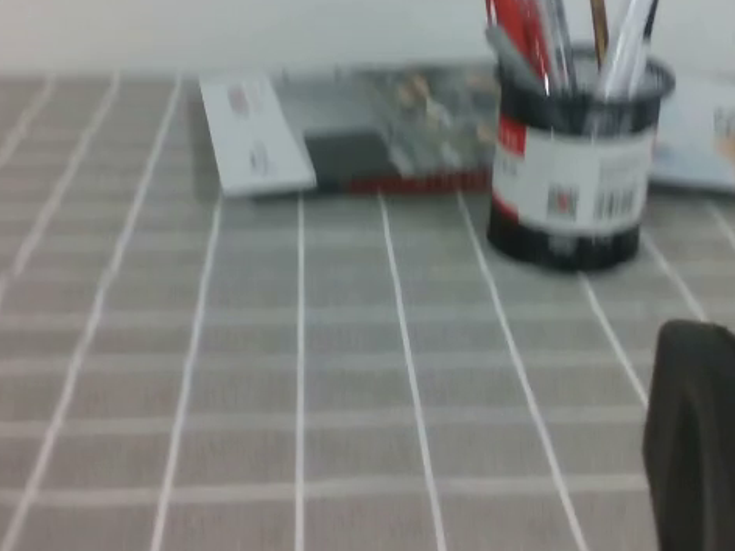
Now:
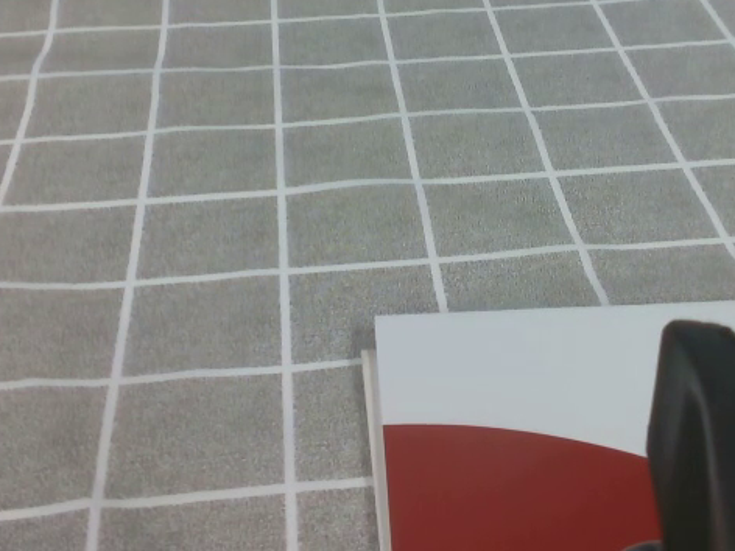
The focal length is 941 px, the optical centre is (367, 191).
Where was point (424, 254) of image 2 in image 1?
out of view
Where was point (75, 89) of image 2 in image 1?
[111, 375]
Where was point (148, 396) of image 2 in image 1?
out of view
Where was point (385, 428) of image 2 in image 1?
out of view
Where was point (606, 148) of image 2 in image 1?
[614, 457]
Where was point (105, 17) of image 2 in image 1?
[144, 306]
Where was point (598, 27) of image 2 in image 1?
[603, 334]
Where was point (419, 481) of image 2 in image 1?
out of view
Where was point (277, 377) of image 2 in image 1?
out of view
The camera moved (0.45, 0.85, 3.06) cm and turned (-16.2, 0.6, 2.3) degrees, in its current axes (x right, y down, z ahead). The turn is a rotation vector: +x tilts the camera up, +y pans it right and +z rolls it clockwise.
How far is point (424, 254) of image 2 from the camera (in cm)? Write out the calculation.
Same point in image 1: out of view, so can't triangulate
Estimated depth ≈ 31.0 cm
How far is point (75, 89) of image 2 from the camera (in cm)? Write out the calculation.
Same point in image 1: (111, 375)
Lens distortion: small
Corrected for the turn = (111, 375) rotated by (16.2, -0.6, -2.3) degrees = (107, 117)
Disparity in x = 107 − 75 = 32 px
Pixels from centre = 107 − 367 = -260 px
Depth = (focal length × move right − pixels from centre × move ahead) ÷ disparity = (941 × 0.45 − (-260) × 3.06) ÷ 32 = (423.45 − (-795.6)) ÷ 32 = 1219.05 ÷ 32 = 38.1 cm
